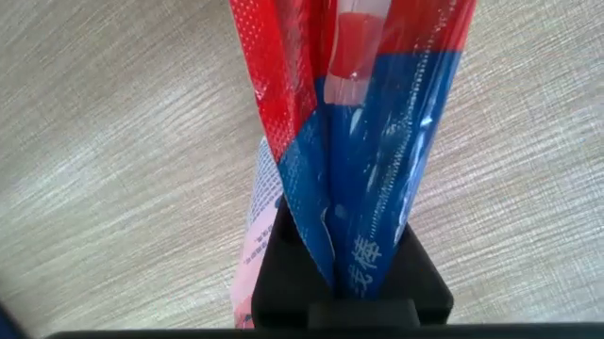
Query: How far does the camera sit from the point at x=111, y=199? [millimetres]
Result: 201 millimetres
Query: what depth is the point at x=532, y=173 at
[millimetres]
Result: 168 millimetres
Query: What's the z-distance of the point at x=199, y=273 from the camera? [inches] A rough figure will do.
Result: 8 inches
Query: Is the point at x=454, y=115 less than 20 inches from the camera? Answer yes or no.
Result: yes
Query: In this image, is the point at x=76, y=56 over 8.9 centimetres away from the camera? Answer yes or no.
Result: yes
